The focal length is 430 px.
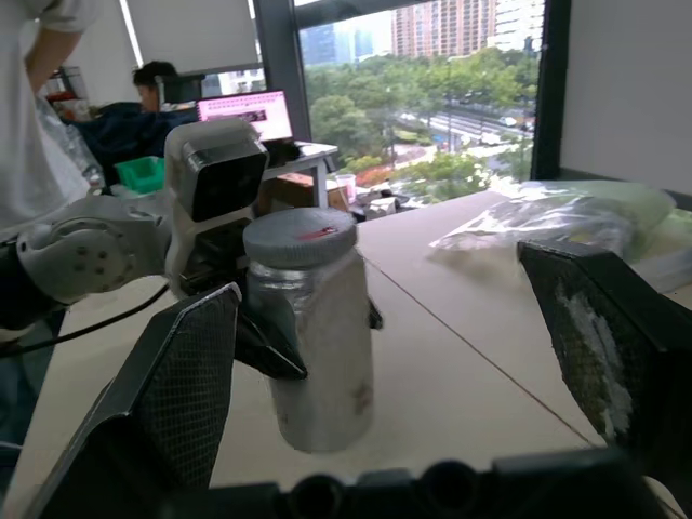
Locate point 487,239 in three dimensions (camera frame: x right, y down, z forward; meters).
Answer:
(0.191, -0.022, 0.547)

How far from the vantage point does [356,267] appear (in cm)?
20.4

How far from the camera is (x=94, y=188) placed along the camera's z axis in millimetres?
1280

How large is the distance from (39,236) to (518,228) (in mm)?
488

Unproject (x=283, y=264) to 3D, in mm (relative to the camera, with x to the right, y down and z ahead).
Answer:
(-25, 3, 192)

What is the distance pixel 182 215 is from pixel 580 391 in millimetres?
200

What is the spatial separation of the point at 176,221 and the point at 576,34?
85.2 centimetres

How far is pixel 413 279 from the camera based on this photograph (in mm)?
517

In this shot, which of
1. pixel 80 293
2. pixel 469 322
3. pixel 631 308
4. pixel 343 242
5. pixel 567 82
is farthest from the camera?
pixel 567 82

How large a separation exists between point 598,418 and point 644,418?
0.011 m

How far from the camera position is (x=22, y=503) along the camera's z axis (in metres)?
0.260

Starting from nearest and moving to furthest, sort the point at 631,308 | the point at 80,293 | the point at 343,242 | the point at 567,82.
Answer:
the point at 631,308 < the point at 343,242 < the point at 80,293 < the point at 567,82

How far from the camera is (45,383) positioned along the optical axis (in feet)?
1.069

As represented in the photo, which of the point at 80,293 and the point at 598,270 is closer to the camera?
the point at 598,270

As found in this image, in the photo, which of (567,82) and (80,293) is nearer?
(80,293)

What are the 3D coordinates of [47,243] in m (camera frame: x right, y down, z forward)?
(-0.178, -0.008, 0.258)

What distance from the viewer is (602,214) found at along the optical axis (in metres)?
0.501

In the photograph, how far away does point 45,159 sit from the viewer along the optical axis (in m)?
0.937

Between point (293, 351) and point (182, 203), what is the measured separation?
9.6 centimetres

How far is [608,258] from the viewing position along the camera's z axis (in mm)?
74

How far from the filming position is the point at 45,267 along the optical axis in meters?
0.257

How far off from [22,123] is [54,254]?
851 millimetres

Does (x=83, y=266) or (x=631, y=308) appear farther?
(x=83, y=266)
